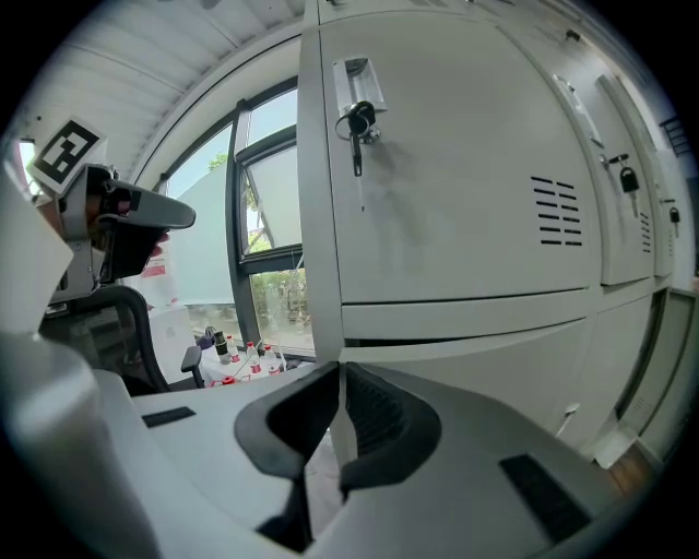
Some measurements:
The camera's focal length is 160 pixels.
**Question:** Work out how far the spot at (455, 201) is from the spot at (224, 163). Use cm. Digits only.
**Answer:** 160.2

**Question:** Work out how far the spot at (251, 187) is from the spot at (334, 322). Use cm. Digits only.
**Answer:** 132.0

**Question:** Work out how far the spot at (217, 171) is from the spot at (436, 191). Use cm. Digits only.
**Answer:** 163.0

